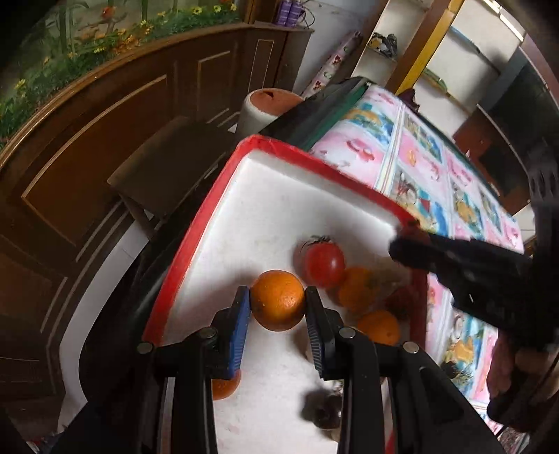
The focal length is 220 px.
- deeper of the surface at 432,85 and the surface at 309,227: surface at 432,85
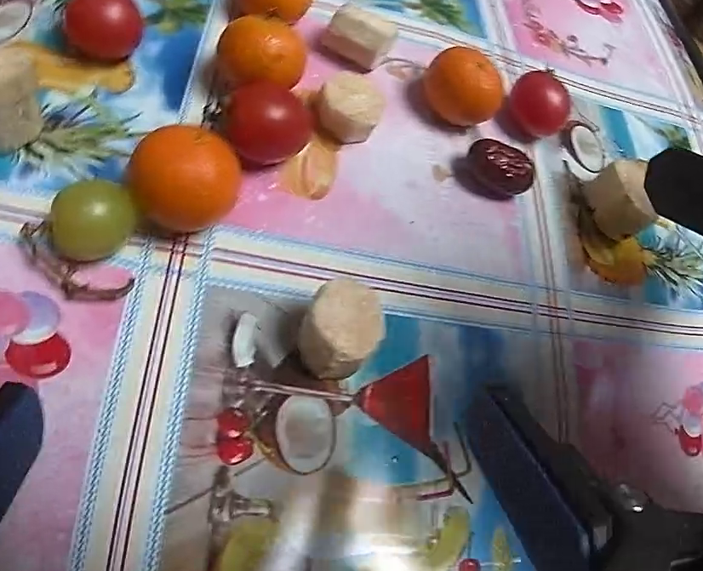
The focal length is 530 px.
- deeper of the surface at 356,53 and the surface at 110,442: surface at 356,53
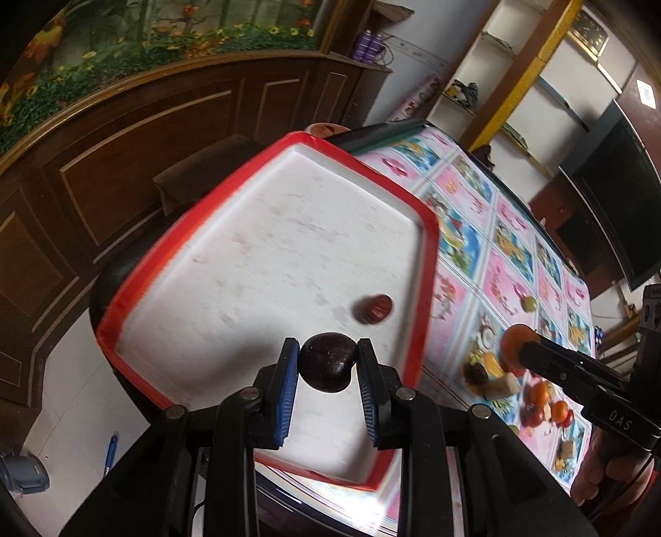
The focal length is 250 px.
- deeper of the surface at 232,308 and the surface at 157,100: surface at 157,100
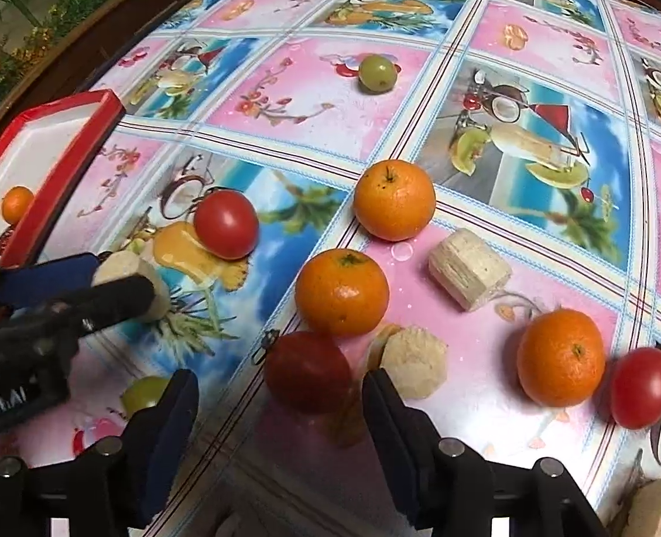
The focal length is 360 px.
- deeper of the surface at 101,378 and the surface at 527,35: surface at 527,35
